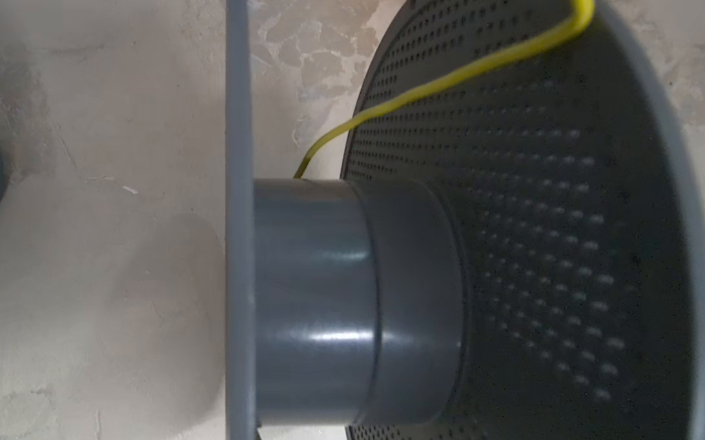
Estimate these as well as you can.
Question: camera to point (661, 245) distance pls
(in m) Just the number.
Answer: 0.078

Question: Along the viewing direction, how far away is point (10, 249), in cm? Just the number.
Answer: 20.9

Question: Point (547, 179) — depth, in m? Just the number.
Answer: 0.098

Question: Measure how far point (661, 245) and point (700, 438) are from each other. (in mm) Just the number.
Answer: 26

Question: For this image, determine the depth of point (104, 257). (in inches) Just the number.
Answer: 8.9

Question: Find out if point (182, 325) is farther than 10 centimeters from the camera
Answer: yes

